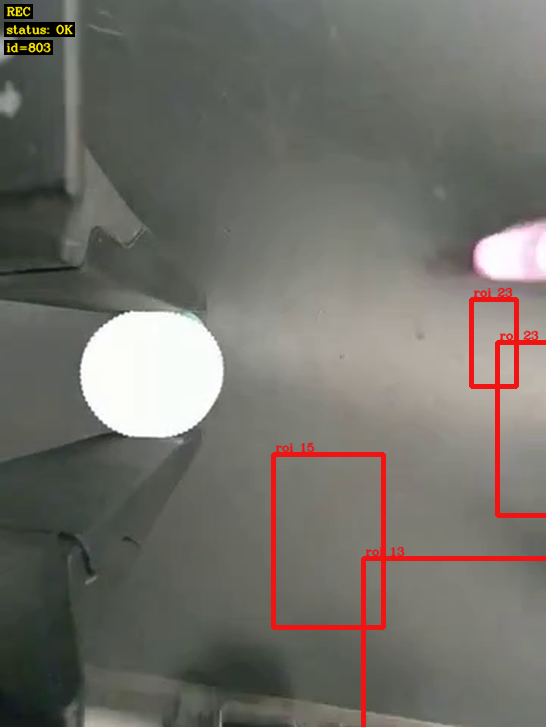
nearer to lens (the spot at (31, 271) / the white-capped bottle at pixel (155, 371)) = spot at (31, 271)
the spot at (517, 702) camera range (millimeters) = 295
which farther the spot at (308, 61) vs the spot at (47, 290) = spot at (308, 61)
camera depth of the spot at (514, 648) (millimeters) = 289
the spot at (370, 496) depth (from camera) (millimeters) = 262
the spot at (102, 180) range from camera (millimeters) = 61
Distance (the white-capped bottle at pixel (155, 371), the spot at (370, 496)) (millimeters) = 195
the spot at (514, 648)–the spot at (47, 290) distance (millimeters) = 322
